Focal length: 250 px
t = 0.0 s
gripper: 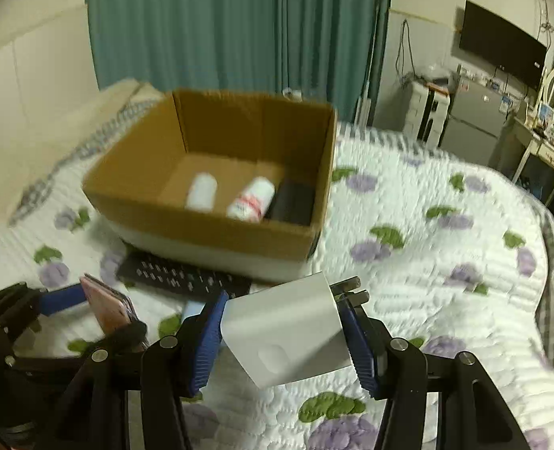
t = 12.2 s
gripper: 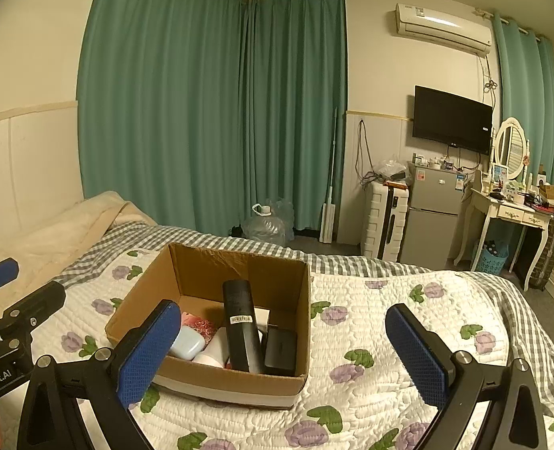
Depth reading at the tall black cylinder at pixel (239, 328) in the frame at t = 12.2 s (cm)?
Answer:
Around 28.2 cm.
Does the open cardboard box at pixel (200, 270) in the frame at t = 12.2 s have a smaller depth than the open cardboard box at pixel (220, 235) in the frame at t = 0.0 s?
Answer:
No.
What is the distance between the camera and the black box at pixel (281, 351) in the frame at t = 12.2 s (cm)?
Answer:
Around 28.4 cm.
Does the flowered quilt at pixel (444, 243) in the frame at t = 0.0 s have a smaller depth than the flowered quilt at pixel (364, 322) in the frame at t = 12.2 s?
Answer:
Yes.
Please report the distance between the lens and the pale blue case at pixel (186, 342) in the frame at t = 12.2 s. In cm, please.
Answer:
Around 28.5 cm.
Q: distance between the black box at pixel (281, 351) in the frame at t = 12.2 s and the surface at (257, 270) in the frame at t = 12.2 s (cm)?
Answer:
Around 12.4 cm.
